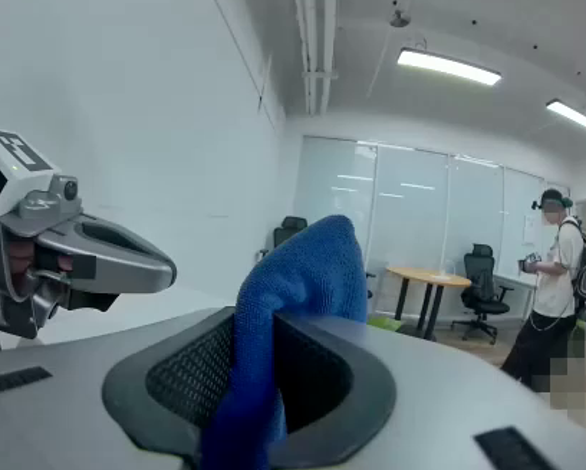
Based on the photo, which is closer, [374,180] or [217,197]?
[217,197]

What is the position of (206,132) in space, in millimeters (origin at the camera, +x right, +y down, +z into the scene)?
(-437, -515, 971)

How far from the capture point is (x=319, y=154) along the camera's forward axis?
2901 mm

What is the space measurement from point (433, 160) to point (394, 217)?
1020 millimetres

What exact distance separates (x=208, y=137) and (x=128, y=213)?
0.619m

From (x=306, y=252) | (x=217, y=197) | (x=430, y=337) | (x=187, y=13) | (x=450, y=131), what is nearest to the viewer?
(x=306, y=252)

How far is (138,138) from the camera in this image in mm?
561

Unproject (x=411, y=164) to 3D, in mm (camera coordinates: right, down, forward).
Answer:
(1677, -928, 2810)

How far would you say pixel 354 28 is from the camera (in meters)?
1.955

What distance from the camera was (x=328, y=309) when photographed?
3.86 inches

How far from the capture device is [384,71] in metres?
2.583

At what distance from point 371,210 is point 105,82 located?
2.967m

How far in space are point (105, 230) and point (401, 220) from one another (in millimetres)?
3172

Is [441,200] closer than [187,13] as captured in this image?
No

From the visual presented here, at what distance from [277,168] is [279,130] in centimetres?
53.2

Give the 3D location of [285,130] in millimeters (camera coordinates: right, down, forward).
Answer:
(-87, -1492, 2889)

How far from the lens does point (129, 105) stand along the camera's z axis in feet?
1.591

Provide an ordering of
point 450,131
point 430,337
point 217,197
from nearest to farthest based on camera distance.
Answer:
point 217,197 < point 430,337 < point 450,131

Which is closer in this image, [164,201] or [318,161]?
[164,201]

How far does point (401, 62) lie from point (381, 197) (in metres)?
1.664

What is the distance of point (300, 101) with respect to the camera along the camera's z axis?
2.837 m

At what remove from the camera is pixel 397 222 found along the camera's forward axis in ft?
9.433

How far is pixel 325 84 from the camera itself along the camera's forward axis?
7.001 ft
